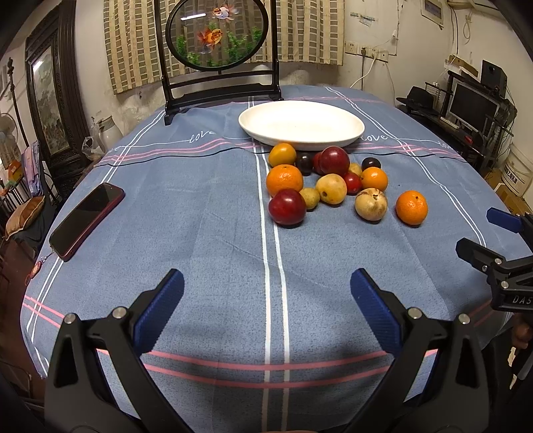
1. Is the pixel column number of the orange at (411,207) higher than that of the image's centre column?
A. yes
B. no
A
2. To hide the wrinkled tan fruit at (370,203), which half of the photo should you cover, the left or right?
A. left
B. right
B
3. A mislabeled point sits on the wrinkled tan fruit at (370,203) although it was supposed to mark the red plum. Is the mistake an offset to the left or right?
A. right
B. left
A
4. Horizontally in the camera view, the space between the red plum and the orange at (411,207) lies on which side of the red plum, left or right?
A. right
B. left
A
